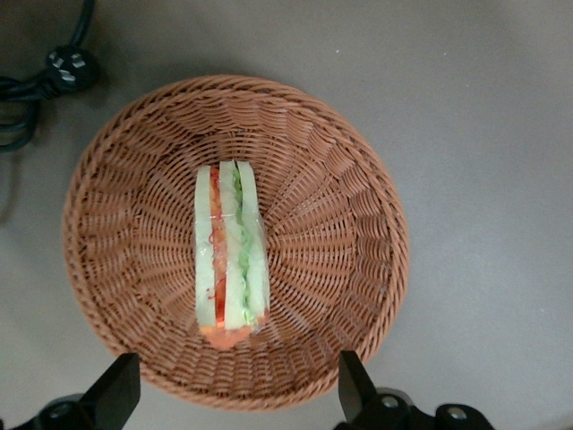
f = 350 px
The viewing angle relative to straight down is 12°.
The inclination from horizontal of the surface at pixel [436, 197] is 0°.
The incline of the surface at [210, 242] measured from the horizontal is 21°.
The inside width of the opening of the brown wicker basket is 10 inches.
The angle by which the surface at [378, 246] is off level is 63°.
